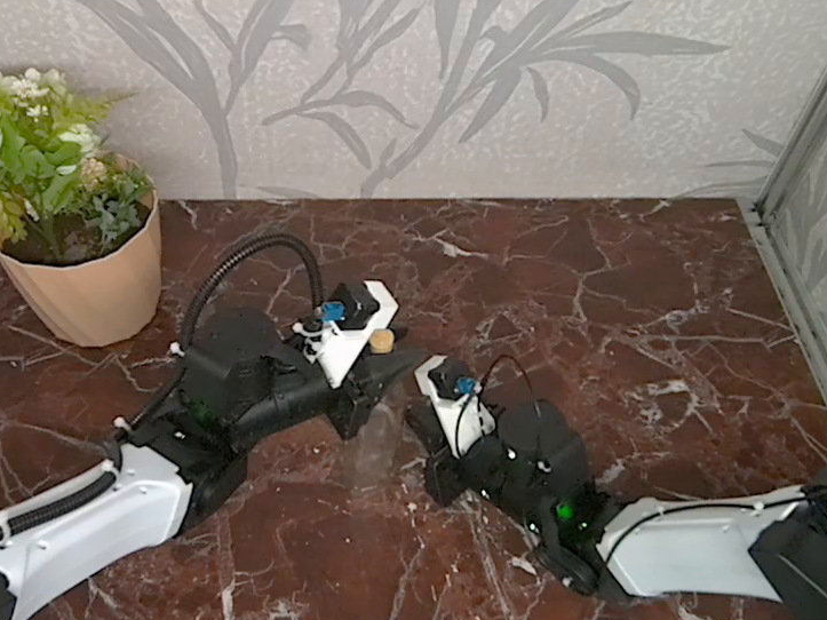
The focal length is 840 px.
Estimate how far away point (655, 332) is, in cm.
109.5
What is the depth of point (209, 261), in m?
1.172
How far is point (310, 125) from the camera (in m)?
1.166
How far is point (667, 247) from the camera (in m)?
1.191
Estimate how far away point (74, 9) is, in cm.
103.1
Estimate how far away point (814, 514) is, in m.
0.527
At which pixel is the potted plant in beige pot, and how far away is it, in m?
(71, 222), 0.985 m
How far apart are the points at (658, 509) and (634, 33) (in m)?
0.653
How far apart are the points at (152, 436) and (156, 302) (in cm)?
48.1
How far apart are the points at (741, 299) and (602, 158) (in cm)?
27.2
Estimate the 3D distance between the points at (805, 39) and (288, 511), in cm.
87.2
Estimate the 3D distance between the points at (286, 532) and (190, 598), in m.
0.120
